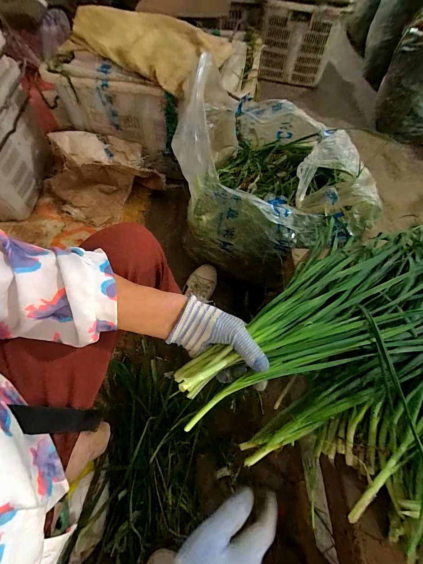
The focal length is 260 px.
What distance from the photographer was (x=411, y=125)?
1.385 metres

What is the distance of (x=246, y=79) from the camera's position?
0.857 metres

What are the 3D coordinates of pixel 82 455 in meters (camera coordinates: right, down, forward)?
(-0.224, 0.302, 0.454)

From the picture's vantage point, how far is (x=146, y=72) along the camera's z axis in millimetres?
753

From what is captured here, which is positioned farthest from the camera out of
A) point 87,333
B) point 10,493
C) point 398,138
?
point 398,138

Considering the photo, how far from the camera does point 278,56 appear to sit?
5.354 ft

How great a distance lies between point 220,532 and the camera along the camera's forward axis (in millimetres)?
261

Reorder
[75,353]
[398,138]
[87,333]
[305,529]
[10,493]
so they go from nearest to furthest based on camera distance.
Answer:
[10,493] < [87,333] < [75,353] < [305,529] < [398,138]

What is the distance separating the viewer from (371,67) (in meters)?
1.594

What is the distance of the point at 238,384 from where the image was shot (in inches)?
12.20

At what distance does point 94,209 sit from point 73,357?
0.833 meters

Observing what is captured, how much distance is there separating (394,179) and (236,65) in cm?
91.7

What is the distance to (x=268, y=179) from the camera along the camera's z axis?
0.844m

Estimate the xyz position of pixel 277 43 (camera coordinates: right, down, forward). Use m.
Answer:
(0.391, -1.409, 1.546)

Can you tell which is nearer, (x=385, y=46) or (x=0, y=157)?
(x=0, y=157)

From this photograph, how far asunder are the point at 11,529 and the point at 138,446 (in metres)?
0.483

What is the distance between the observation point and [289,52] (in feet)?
5.278

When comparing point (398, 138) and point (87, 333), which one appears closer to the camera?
point (87, 333)

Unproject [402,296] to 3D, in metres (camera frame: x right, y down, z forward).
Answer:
(0.295, 0.023, 0.403)

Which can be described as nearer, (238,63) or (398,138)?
(238,63)

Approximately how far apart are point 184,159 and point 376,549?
771 mm

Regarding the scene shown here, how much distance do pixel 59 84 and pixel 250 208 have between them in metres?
0.798

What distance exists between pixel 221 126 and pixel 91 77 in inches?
17.13
